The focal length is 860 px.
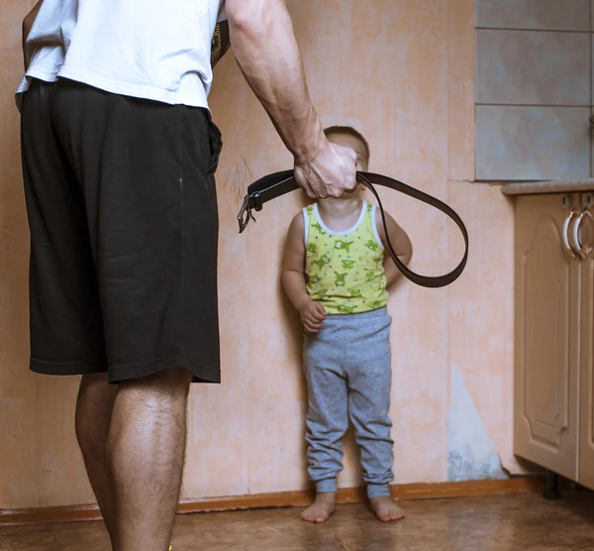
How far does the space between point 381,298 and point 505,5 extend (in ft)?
2.91

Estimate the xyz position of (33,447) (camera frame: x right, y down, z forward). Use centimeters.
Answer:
(-68, 44, 221)

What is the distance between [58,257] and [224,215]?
3.40 ft

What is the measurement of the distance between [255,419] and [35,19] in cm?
129

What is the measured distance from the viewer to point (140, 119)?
3.71 feet

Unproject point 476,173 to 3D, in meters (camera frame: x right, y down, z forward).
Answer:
(0.50, -0.28, 2.40)

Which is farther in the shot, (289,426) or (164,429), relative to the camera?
(289,426)

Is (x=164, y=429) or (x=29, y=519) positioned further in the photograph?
(x=29, y=519)

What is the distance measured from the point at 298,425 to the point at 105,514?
38.7 inches

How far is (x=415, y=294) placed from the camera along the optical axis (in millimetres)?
2381

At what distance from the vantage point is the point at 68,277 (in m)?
1.25

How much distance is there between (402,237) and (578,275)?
45 cm

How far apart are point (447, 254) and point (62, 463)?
3.84ft

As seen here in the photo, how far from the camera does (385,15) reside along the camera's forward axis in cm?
233

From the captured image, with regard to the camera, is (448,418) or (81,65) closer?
(81,65)

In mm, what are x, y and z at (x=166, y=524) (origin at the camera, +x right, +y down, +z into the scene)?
(-173, 332, 1146)

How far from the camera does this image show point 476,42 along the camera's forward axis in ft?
7.77

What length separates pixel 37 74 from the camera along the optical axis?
3.93 feet

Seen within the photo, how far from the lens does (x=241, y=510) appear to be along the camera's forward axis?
2.30 metres

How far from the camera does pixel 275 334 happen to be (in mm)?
2322

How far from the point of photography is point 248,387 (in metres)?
2.31
